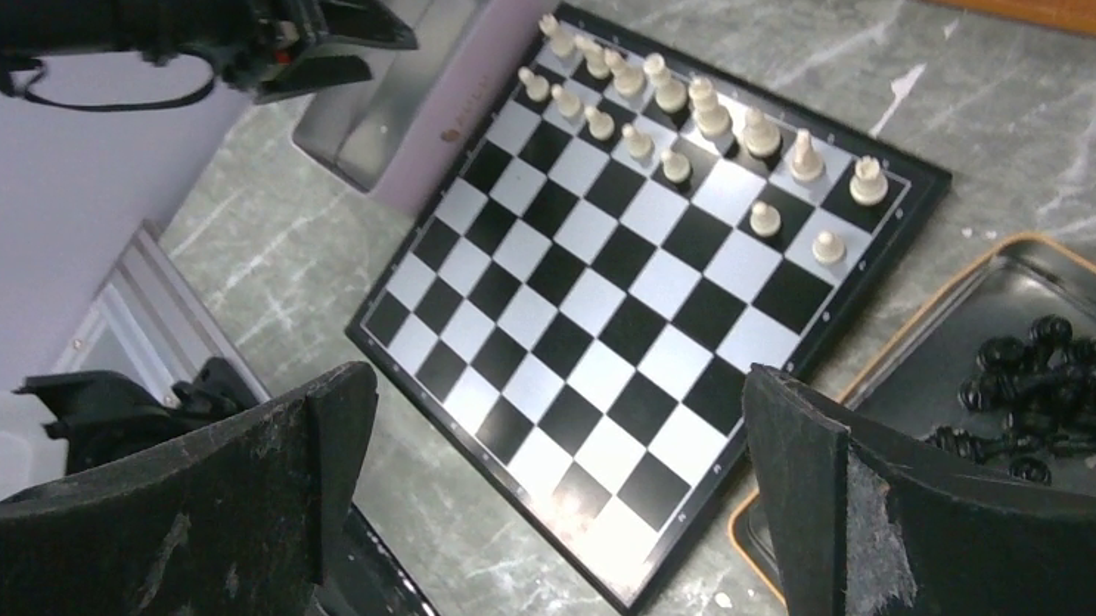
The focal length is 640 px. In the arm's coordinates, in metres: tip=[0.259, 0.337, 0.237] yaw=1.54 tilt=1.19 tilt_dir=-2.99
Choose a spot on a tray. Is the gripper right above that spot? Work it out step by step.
Tray: at (1028, 280)
Going straight down, the gripper lands at: (742, 439)
Offset right in the image ~ 0.140 m
Offset up in the image ~ 0.070 m
Image right, in the arm's axes = (cos(yaw), sin(yaw)) = (cos(1.54), sin(1.54)) = (0.031, 1.000)
Image up, in the arm's axes = (-sin(yaw), cos(yaw)) = (-1.000, 0.031)
Move = offset right * image right + offset up * image up = 0.140 * (0.031, 1.000) + 0.070 * (-1.000, 0.031) = (-0.066, 0.142) m
Goal = tip + move = (0.259, 0.337) + (-0.066, 0.142) = (0.193, 0.479) m
Length of the move = sqrt((-0.066)**2 + 0.142**2) = 0.157 m
Lined up (within 0.02 m)? 0.157 >= 0.02, so no
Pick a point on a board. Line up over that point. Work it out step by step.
Board: at (577, 307)
Going straight down, the gripper lands at: (742, 439)
Offset right in the image ~ -0.092 m
Offset up in the image ~ 0.081 m
Image right, in the arm's axes = (cos(yaw), sin(yaw)) = (cos(1.54), sin(1.54)) = (0.031, 1.000)
Image up, in the arm's axes = (-sin(yaw), cos(yaw)) = (-1.000, 0.031)
Move = offset right * image right + offset up * image up = -0.092 * (0.031, 1.000) + 0.081 * (-1.000, 0.031) = (-0.084, -0.089) m
Goal = tip + move = (0.259, 0.337) + (-0.084, -0.089) = (0.175, 0.248) m
Length of the move = sqrt((-0.084)**2 + (-0.089)**2) = 0.122 m
Lined up already (within 0.02 m)? 0.122 >= 0.02, so no
